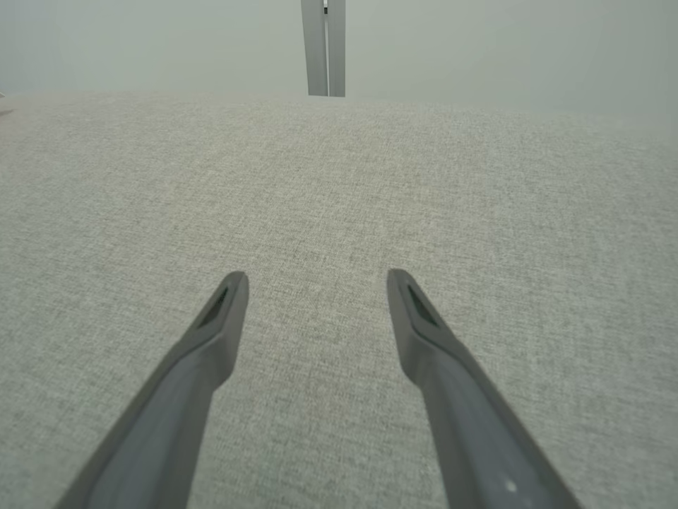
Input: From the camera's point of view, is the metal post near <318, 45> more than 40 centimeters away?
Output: Yes
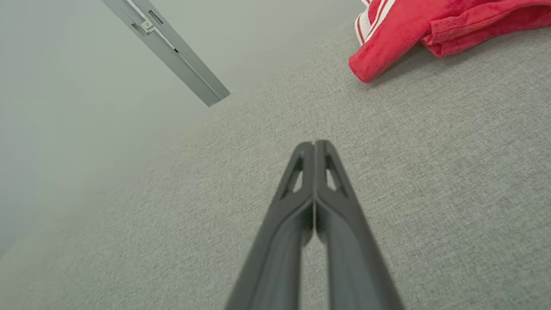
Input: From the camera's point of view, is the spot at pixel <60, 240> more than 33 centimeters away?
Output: Yes
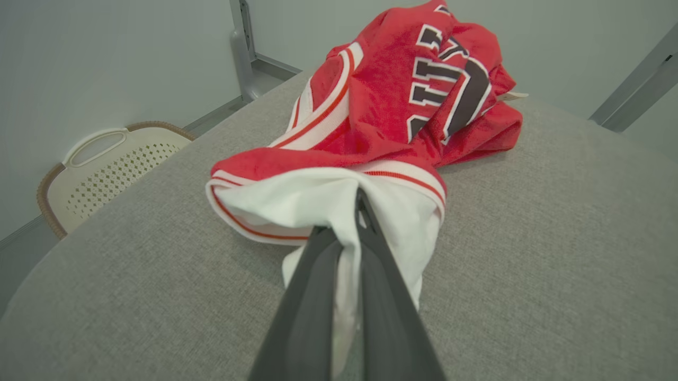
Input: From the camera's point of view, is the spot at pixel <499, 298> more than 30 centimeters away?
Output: No
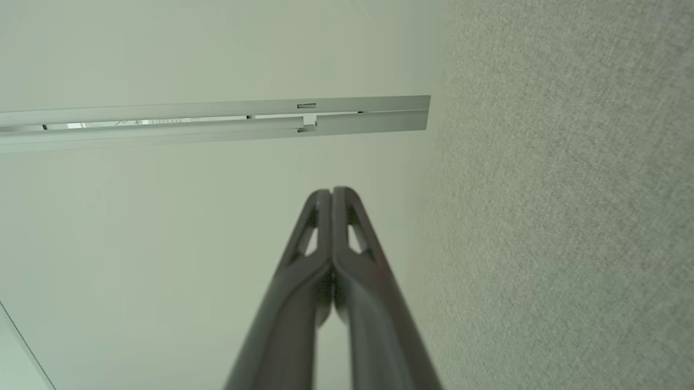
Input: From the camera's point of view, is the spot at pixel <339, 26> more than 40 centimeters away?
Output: Yes
